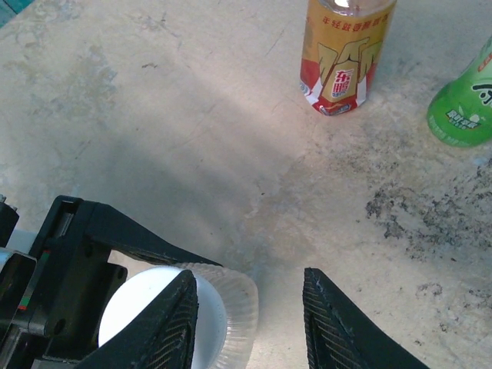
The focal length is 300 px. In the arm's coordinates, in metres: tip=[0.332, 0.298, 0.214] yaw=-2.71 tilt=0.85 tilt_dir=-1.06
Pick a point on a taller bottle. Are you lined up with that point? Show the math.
Taller bottle: pixel (346, 30)
Spot straight below the gripper: (273, 291)
Offset right in the image: about 0.066 m
Offset up in the image: about 0.184 m
Image right, in the arm's axes = (cos(yaw), sin(yaw)) = (cos(-2.71), sin(-2.71)) = (-0.908, -0.418)
Image up, in the arm's axes = (-sin(yaw), cos(yaw)) = (0.418, -0.908)
Move = offset right * image right + offset up * image up = 0.066 * (-0.908, -0.418) + 0.184 * (0.418, -0.908) = (0.017, -0.195) m
Goal = tip + move = (0.332, 0.298) + (0.017, -0.195) = (0.349, 0.103) m
Length of the move = sqrt(0.017^2 + (-0.195)^2) = 0.196 m
Lined up (within 0.02 m)? 0.196 >= 0.02, so no
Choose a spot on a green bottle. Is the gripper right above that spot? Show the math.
Green bottle: pixel (460, 111)
Spot straight below the gripper: (273, 291)
Offset right in the image: about 0.177 m
Offset up in the image: about 0.153 m
Image right, in the arm's axes = (cos(yaw), sin(yaw)) = (cos(-2.71), sin(-2.71)) = (-0.908, -0.418)
Image up, in the arm's axes = (-sin(yaw), cos(yaw)) = (0.418, -0.908)
Move = offset right * image right + offset up * image up = 0.177 * (-0.908, -0.418) + 0.153 * (0.418, -0.908) = (-0.097, -0.213) m
Goal = tip + move = (0.332, 0.298) + (-0.097, -0.213) = (0.235, 0.085) m
Length of the move = sqrt((-0.097)^2 + (-0.213)^2) = 0.234 m
Lined up (within 0.02 m)? 0.234 >= 0.02, so no
